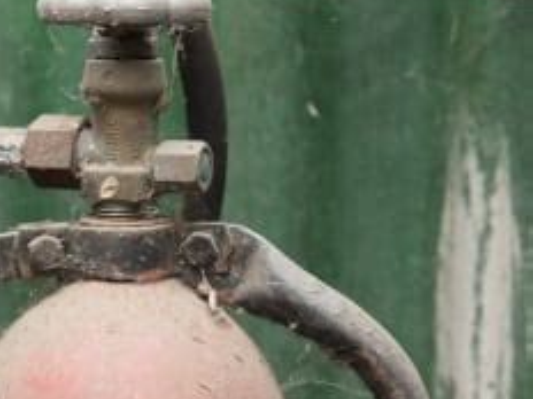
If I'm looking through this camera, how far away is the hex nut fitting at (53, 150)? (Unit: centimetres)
123.1 centimetres
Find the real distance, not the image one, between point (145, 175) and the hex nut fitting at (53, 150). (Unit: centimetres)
4.5 centimetres
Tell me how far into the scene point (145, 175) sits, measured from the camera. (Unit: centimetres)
121.7 centimetres
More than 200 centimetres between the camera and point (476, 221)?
no
